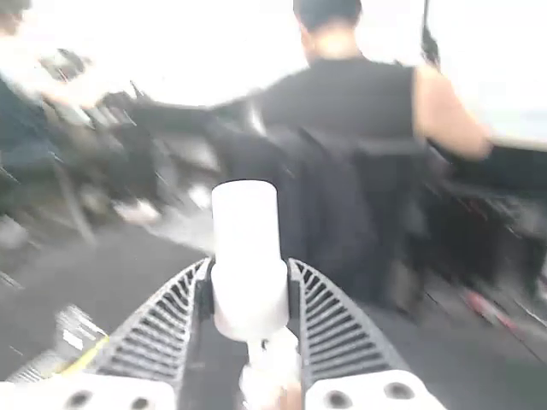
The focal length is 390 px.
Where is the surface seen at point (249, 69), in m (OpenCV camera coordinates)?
(-0.125, -0.871, 2.574)

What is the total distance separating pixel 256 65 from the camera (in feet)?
8.36

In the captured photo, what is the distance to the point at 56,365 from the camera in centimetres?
50.7

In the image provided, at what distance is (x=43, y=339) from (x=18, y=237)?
1.87 m

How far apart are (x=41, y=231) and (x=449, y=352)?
7.403ft

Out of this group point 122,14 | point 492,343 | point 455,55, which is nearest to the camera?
point 492,343

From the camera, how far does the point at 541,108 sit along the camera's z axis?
4.940 ft

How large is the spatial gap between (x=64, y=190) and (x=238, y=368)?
2.10 m

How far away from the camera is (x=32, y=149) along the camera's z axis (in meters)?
2.09

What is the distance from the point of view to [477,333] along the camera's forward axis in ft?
1.64

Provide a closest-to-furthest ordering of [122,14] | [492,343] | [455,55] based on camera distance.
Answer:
[492,343]
[455,55]
[122,14]

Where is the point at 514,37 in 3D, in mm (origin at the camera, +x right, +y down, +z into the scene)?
(1031, -685, 1618)

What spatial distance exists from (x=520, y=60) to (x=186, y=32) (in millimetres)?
2075

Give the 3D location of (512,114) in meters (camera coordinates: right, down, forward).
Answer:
(0.986, -0.348, 1.571)

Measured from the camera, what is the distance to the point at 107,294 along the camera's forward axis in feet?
2.05

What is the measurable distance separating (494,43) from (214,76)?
168.3 centimetres

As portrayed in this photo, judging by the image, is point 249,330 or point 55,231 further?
point 55,231

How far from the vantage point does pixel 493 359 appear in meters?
0.47

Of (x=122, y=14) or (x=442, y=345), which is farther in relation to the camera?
(x=122, y=14)

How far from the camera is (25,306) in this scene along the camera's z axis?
614 mm

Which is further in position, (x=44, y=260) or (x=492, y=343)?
(x=44, y=260)

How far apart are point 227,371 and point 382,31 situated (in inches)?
77.03

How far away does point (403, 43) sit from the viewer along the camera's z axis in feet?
6.30
